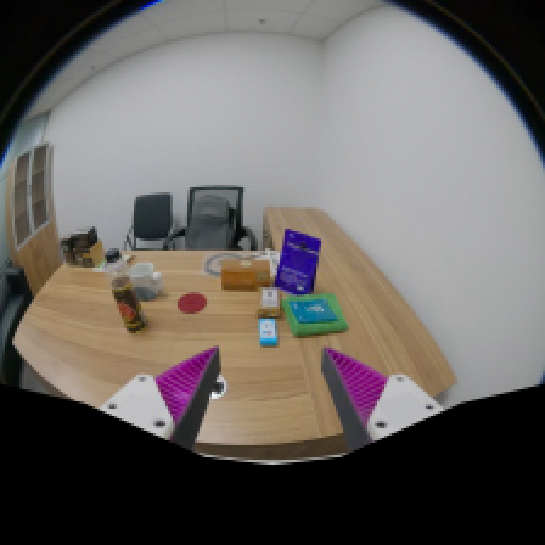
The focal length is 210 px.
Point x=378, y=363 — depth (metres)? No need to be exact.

0.46

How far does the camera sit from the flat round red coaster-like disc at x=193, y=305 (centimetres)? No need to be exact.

59

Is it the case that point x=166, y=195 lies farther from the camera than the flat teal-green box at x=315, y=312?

yes

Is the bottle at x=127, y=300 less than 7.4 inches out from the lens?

no

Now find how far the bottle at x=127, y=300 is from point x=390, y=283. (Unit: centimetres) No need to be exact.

92

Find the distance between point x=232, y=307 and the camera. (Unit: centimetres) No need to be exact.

60

